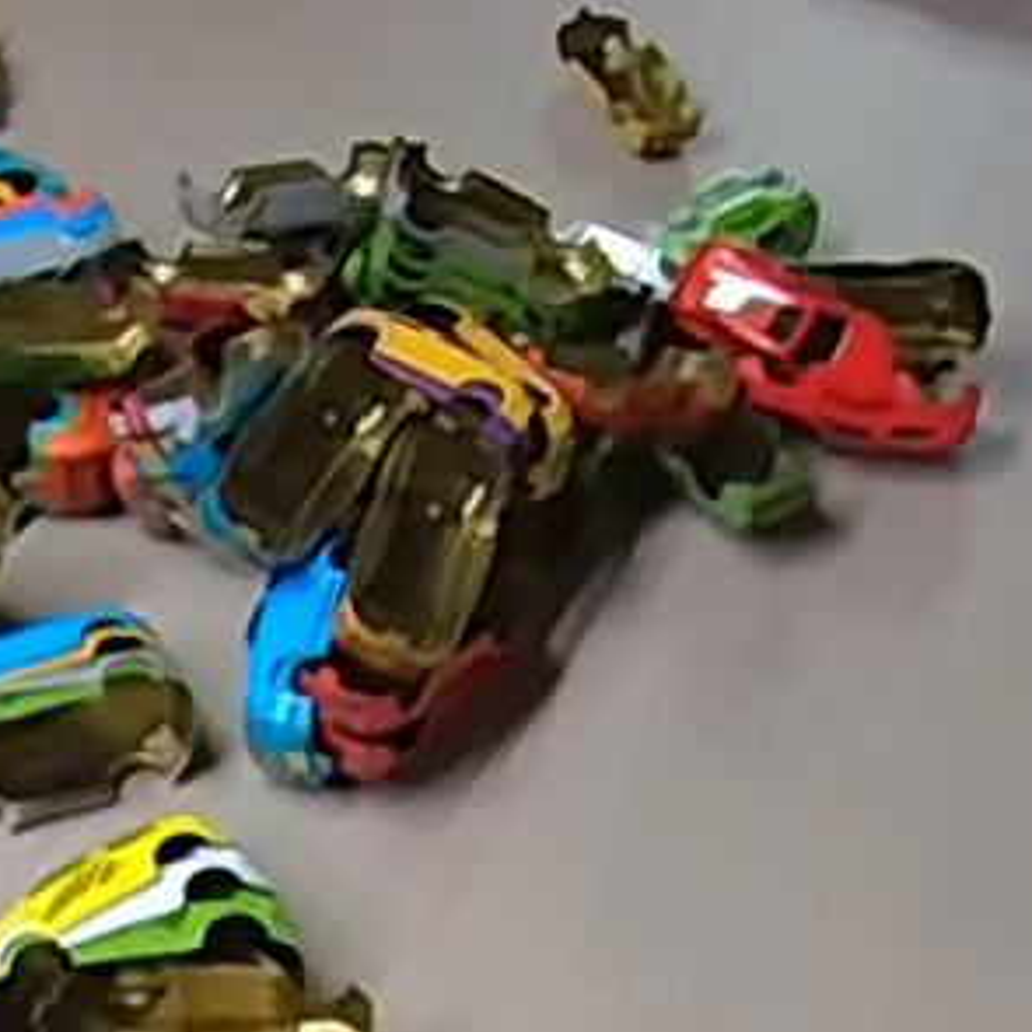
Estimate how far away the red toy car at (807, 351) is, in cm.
56.7
